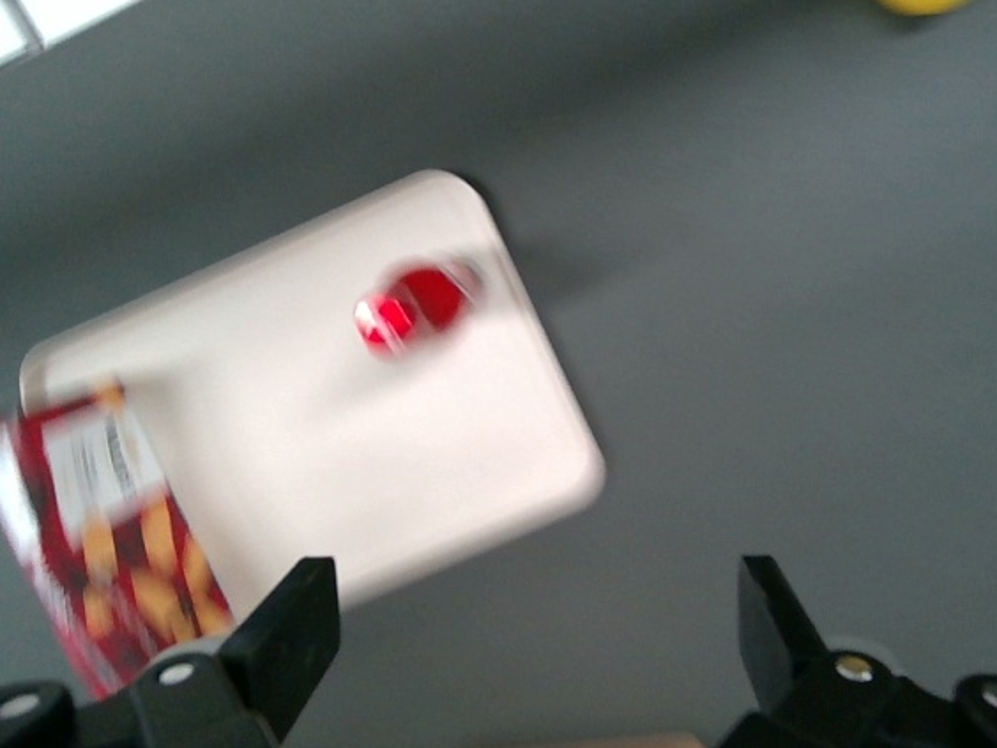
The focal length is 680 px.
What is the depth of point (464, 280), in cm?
49.6
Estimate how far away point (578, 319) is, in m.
0.506
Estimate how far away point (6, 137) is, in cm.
47.4
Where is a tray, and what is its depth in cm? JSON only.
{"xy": [319, 442], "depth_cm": 51.2}
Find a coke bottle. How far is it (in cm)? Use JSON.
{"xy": [409, 308], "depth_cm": 38.9}
